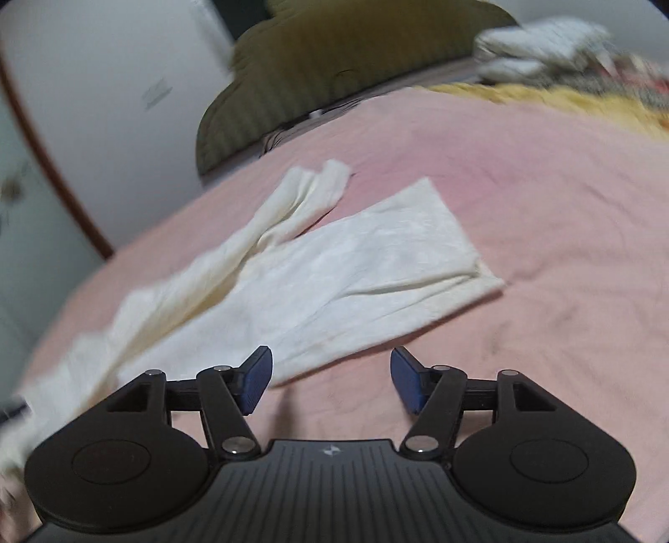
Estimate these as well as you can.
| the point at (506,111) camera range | 387 millimeters |
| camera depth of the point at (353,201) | 358 millimeters |
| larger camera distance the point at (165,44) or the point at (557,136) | the point at (165,44) |
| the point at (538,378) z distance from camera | 128 millimeters |
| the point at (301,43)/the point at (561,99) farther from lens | the point at (301,43) |
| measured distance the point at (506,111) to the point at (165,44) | 1576 millimeters |
